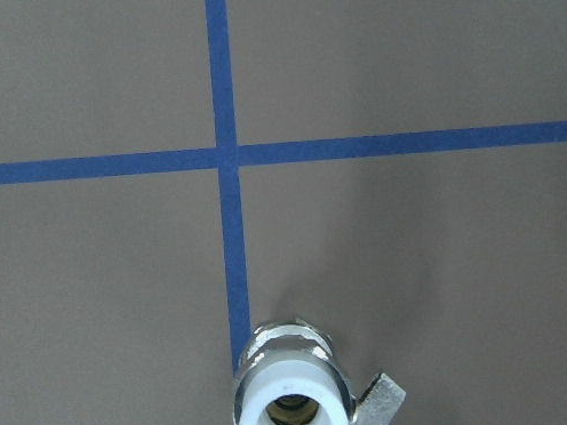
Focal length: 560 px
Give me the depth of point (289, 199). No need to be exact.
28 centimetres.
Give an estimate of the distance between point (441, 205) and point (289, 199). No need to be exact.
8 centimetres.
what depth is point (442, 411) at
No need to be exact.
27 centimetres.
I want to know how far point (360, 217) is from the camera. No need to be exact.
28 centimetres.
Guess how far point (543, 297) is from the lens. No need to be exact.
27 centimetres.
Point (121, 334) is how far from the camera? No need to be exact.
28 centimetres.
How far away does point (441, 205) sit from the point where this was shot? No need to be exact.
27 centimetres.
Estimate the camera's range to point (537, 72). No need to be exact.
27 centimetres.
